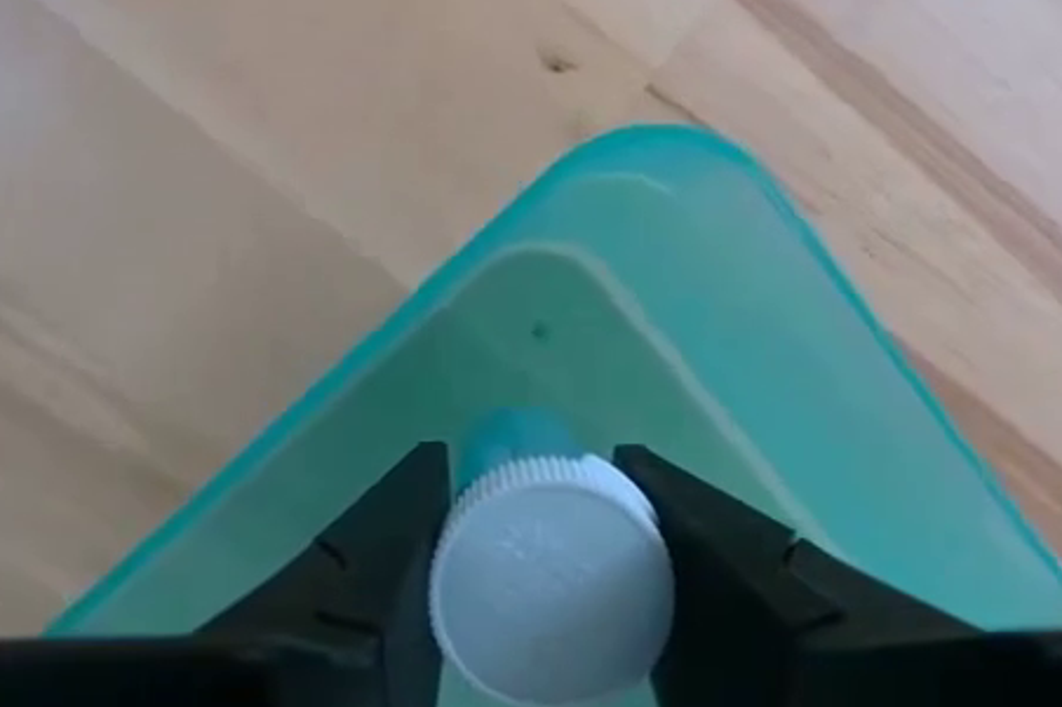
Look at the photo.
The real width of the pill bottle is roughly 2.5 centimetres.
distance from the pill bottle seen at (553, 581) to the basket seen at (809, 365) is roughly 10.9 centimetres
